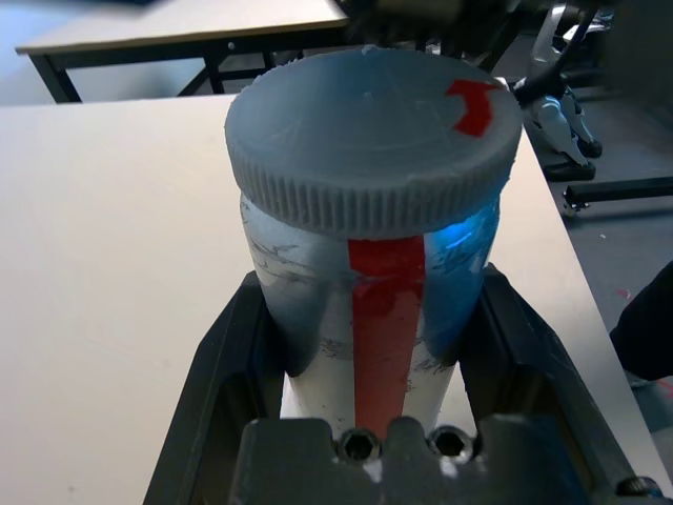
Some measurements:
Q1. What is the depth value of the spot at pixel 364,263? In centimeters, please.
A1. Approximately 7.0cm

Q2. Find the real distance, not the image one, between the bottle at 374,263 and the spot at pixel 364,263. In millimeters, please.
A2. Approximately 2mm

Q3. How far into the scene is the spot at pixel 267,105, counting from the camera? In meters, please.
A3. Approximately 0.075m

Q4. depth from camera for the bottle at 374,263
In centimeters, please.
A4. Approximately 7.0cm

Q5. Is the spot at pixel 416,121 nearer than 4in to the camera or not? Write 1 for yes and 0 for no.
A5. 1

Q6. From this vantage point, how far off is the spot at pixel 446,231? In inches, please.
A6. Approximately 2.7in

